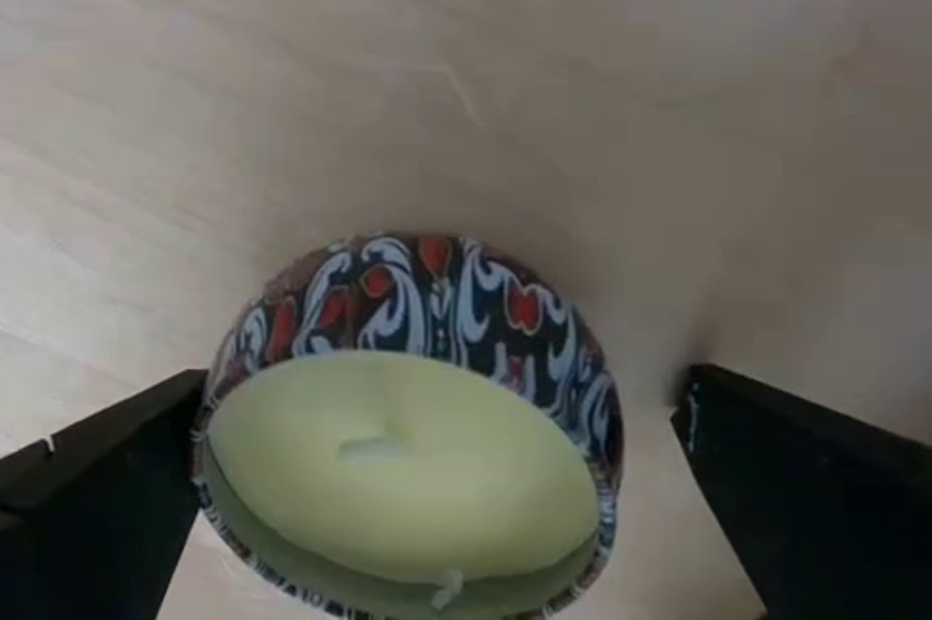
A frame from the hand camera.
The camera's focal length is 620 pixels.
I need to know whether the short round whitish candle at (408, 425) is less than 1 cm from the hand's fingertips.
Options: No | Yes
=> No
